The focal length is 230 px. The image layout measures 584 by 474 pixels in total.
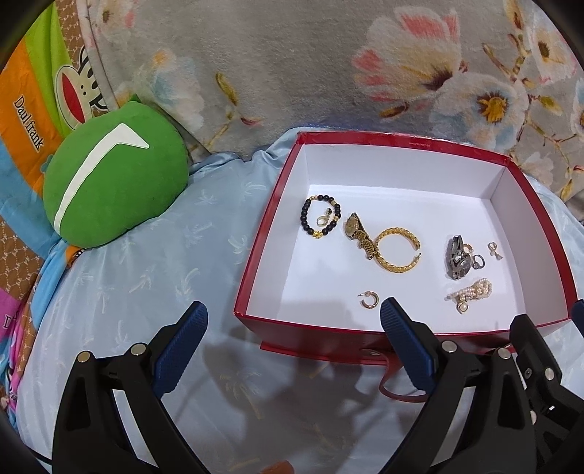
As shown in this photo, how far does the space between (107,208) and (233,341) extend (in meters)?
0.33

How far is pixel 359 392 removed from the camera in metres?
0.15

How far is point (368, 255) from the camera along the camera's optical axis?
9.60 inches

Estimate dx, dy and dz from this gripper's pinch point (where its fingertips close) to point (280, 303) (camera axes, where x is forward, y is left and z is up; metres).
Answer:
(0.094, 0.012, -0.035)

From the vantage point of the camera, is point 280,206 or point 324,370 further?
point 280,206

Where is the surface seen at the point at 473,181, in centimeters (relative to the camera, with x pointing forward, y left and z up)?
(24.9, -27.5, 8.3)

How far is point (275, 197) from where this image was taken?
20.2cm

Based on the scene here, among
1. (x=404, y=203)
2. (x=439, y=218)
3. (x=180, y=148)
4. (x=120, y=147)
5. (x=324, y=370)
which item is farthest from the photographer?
(x=180, y=148)

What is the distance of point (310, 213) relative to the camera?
0.980 feet

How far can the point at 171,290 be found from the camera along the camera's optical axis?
0.807ft

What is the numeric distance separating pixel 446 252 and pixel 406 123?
0.24 meters

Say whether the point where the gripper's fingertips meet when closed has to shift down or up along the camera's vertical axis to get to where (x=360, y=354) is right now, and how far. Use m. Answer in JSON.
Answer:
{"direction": "down", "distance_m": 0.057}

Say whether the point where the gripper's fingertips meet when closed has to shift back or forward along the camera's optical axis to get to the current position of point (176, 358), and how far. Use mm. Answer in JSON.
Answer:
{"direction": "back", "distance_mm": 61}

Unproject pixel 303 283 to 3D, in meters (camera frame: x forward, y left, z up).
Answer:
(0.236, -0.012, -0.050)

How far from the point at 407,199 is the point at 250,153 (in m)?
0.32

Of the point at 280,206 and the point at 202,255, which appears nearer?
the point at 280,206

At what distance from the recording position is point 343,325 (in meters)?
0.20

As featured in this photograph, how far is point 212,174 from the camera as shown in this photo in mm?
412

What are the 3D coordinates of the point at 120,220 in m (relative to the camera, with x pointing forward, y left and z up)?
(0.324, 0.315, 0.029)

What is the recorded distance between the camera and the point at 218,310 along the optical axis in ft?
0.74

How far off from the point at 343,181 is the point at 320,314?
0.646ft

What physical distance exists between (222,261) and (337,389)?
0.20 m

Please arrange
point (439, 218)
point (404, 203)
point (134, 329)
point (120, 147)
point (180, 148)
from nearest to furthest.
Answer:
1. point (134, 329)
2. point (439, 218)
3. point (404, 203)
4. point (120, 147)
5. point (180, 148)

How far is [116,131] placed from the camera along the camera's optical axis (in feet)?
1.01

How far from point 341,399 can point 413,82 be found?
420 millimetres

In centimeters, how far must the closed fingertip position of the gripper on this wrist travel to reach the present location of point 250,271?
3.9

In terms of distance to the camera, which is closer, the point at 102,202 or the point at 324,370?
the point at 324,370
